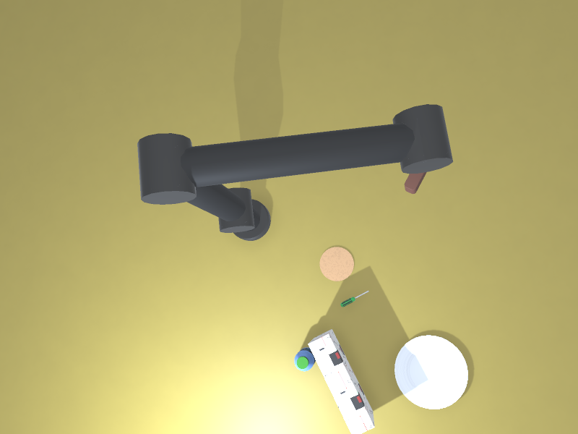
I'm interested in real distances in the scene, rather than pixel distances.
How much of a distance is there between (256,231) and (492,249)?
25.68 inches

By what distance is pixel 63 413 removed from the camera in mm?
1331

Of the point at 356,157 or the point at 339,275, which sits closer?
the point at 356,157

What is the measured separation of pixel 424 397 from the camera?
1.178 metres

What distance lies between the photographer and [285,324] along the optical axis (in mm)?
1274

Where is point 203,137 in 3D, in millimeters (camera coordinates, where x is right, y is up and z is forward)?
(-267, 249, 1406)

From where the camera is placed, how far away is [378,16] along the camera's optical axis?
1.381 metres

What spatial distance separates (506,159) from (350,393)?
0.762m

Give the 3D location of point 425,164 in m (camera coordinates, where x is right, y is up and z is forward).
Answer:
(0.244, 0.093, 0.804)

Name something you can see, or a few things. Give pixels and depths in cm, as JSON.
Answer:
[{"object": "plate", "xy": [431, 372], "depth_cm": 119.1}, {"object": "coaster", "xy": [337, 264], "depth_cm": 127.5}, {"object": "bottle", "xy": [304, 359], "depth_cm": 114.7}, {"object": "box", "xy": [342, 383], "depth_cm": 108.6}]

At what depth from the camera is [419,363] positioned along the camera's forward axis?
1.199 metres

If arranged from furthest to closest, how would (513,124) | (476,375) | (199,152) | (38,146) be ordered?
(38,146) → (513,124) → (476,375) → (199,152)

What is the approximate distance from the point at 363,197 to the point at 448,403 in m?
0.589

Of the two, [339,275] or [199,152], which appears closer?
[199,152]

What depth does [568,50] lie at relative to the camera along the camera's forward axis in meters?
1.277

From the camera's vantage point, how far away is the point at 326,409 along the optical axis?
4.005 feet

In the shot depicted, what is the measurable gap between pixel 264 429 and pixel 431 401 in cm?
45.7

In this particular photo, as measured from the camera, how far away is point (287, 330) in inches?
50.02
